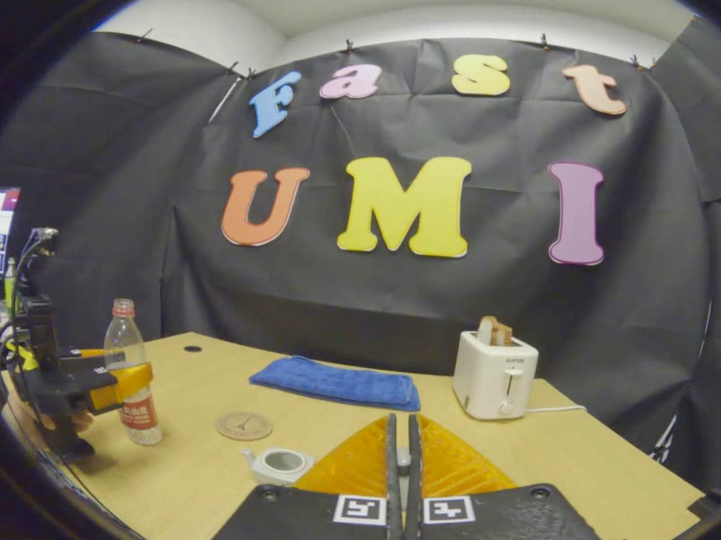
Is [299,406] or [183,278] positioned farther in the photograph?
[183,278]

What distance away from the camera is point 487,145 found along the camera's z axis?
0.712 m

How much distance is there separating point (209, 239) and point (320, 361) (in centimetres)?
57.0

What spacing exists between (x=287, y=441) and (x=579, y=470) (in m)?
0.441

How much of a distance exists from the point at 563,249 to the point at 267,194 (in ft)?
2.797

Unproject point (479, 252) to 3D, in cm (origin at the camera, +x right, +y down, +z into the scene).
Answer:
(28.1, -5.4, 69.4)

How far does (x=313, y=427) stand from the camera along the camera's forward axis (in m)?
0.432

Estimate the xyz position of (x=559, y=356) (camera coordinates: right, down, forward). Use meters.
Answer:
(0.497, 0.234, 0.624)

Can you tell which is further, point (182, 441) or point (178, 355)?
point (178, 355)

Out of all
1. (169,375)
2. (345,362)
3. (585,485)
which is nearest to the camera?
(585,485)

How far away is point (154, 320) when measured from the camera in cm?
89.2

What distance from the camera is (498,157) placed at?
2.282ft

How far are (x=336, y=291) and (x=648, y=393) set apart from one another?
91.2 centimetres

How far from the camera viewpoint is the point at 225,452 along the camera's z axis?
313mm

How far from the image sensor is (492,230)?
687 mm

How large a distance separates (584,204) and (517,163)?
0.682 feet

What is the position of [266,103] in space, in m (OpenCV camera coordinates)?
(-0.377, -0.739, 0.992)

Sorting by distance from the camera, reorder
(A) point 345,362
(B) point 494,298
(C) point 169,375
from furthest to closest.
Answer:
(A) point 345,362, (B) point 494,298, (C) point 169,375

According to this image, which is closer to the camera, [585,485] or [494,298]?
[585,485]

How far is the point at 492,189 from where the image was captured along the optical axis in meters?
0.695

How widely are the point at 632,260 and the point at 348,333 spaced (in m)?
0.769

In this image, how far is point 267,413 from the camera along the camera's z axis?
0.458 metres

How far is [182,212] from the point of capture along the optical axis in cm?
93.7
